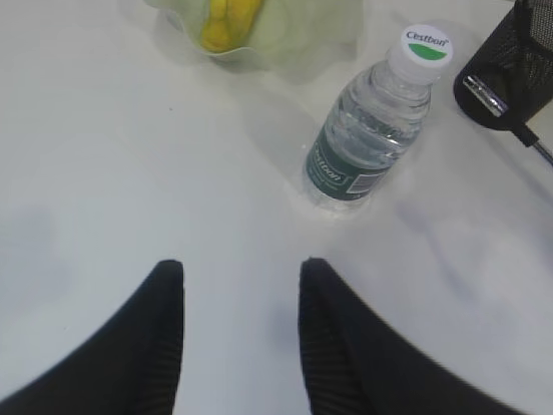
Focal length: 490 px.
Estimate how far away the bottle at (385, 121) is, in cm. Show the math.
Actual size ≈ 5.6 cm
Edge pixels: (346, 88), (411, 143)
Size in pixels = √((411 − 346)² + (143 − 88)²) = 85 px
Distance from the camera = focal length × actual size / size in pixels = 490 × 5.6 / 85 = 32.3 cm
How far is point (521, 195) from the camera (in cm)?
44.5
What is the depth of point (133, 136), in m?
0.427
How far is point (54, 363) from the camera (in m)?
0.334
